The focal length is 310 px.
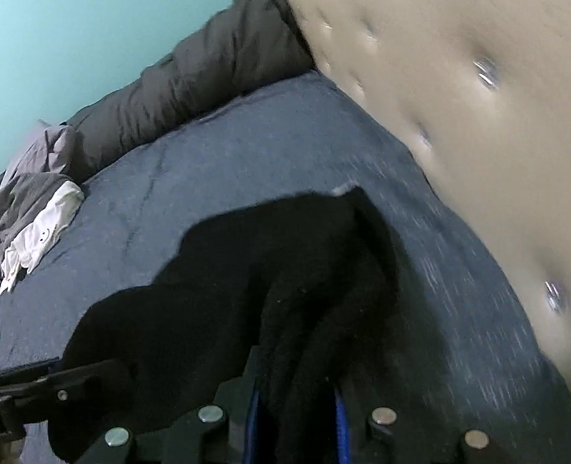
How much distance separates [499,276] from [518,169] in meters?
0.08

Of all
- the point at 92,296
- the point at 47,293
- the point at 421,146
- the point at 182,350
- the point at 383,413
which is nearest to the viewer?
the point at 383,413

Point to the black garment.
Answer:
(296, 255)

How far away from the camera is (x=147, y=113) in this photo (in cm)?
71.0

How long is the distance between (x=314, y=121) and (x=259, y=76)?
10.76 inches

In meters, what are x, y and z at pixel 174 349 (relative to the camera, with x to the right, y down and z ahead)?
(-0.054, 0.054, 0.133)

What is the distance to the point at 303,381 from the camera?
83 millimetres

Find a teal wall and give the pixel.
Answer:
(70, 8)

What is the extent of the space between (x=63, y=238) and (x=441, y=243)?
0.76 m

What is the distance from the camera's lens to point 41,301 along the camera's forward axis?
0.46 meters

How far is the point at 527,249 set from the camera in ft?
0.48

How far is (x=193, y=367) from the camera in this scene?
0.12 metres

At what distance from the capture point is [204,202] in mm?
432

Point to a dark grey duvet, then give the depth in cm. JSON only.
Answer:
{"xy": [196, 79], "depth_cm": 64.0}

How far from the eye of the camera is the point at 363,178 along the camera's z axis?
309 mm

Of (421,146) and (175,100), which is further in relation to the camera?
(175,100)

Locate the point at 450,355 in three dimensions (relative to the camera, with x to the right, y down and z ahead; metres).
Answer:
(0.101, 0.073, 0.158)

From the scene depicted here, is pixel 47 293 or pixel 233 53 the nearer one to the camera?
pixel 47 293

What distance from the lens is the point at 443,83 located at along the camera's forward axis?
18.3 centimetres

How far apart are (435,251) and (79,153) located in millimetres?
934
